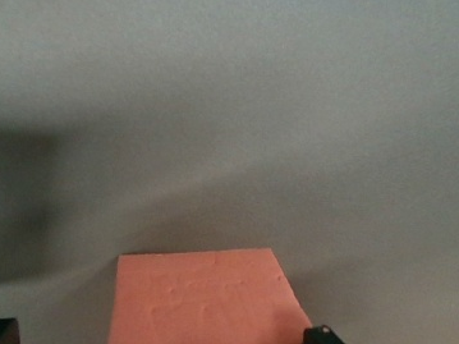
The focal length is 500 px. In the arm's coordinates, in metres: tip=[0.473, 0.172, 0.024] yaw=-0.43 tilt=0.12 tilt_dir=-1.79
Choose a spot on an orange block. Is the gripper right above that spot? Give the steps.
Orange block: pixel (202, 339)
Going straight down, the gripper lands at: (166, 322)
Offset right in the picture: about 0.012 m
Offset up in the picture: about 0.010 m, after correcting for the viewing angle (in raw pixels, the point is below the landing spot)
Picture right, in the arm's axes = (cos(yaw), sin(yaw)) = (cos(-0.43), sin(-0.43)) = (0.909, -0.417)
Picture up, in the arm's axes = (-sin(yaw), cos(yaw)) = (0.417, 0.909)
Move = offset right * picture right + offset up * picture up = 0.012 * (0.909, -0.417) + 0.010 * (0.417, 0.909) = (0.015, 0.004) m
Target = tip + move = (0.473, 0.172) + (0.015, 0.004) = (0.488, 0.176) m
Length of the move = sqrt(0.015^2 + 0.004^2) = 0.016 m
Lined up (within 0.02 m)? 0.016 < 0.02, so yes
